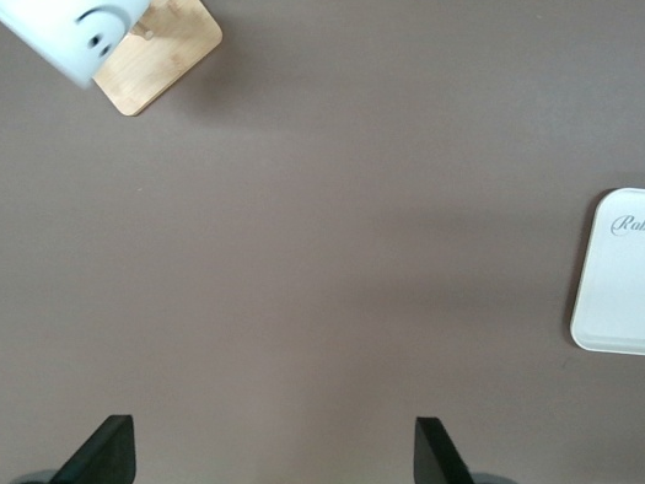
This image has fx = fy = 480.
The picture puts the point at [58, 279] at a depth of 63.3 centimetres.
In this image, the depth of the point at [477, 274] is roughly 64.0 centimetres.
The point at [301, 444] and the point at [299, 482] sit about 6.5 centimetres from each other.
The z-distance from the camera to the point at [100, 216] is 61.9 centimetres.
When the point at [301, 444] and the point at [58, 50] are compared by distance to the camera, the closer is the point at [58, 50].
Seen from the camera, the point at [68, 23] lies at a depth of 31.0 centimetres.
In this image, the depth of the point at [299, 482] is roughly 69.3 centimetres.
